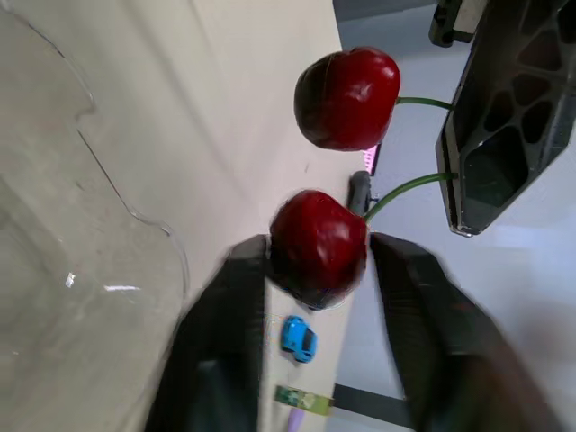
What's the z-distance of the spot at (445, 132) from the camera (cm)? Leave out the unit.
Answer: 10.1
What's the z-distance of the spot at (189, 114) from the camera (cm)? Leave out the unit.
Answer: 26.8
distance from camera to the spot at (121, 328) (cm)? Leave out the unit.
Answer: 21.8
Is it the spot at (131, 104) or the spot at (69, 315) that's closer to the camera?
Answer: spot at (69, 315)
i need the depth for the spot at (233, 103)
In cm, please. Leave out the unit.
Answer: 31.9
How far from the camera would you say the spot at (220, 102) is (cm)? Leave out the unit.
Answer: 30.0
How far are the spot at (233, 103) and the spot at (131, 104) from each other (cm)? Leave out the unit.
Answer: 11.4
